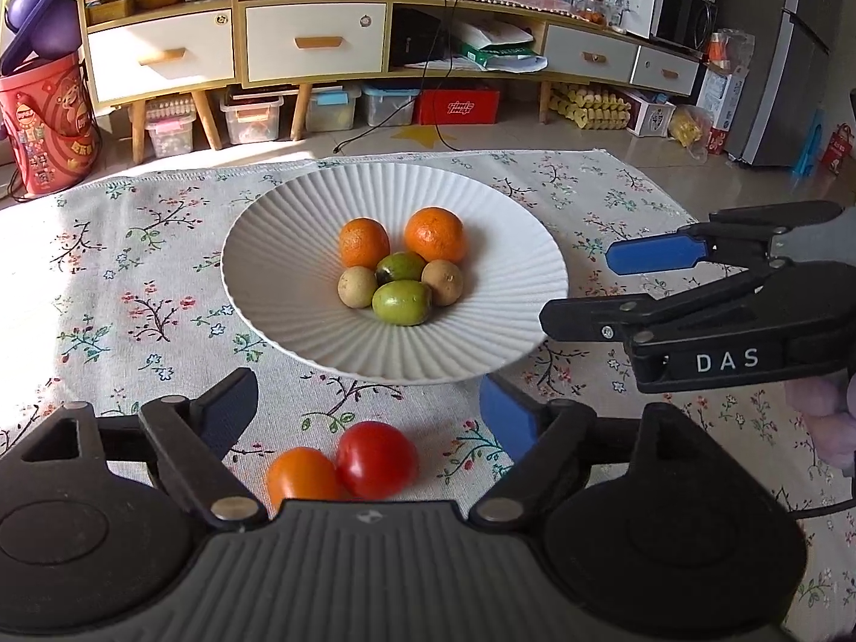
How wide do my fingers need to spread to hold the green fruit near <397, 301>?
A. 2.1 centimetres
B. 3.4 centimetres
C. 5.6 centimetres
B.
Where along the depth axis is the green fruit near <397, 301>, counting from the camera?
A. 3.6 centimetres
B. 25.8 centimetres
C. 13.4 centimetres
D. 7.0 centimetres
B.
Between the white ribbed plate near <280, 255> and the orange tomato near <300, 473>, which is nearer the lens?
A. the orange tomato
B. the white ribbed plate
A.
